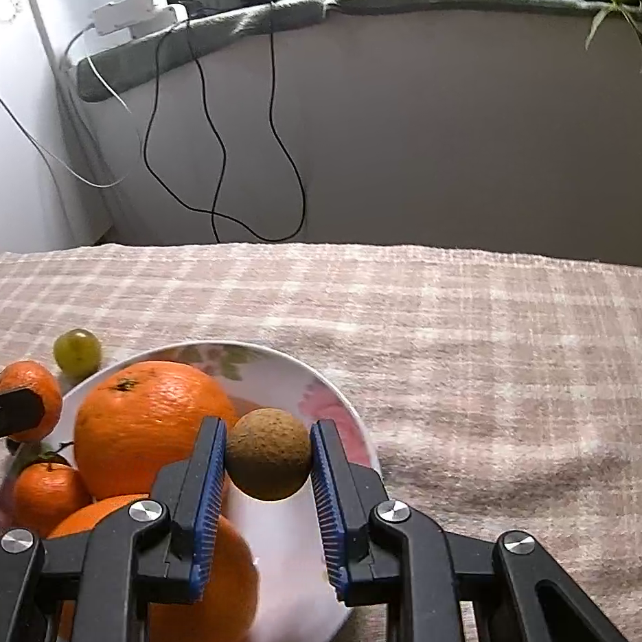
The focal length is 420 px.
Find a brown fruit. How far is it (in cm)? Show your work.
Position in the image: (269, 455)
Edges: (265, 500), (273, 408)
Size in pixels = sqrt((273 - 265)^2 + (500 - 408)^2) = 92 px
True size: about 2.6 cm
Depth = focal length * true size / size in pixels = 420 * 2.6 / 92 = 11.9 cm
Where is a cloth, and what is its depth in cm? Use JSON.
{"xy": [590, 406], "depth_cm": 17.0}
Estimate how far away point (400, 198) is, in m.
0.558
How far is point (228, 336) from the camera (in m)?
0.273
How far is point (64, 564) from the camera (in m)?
0.065
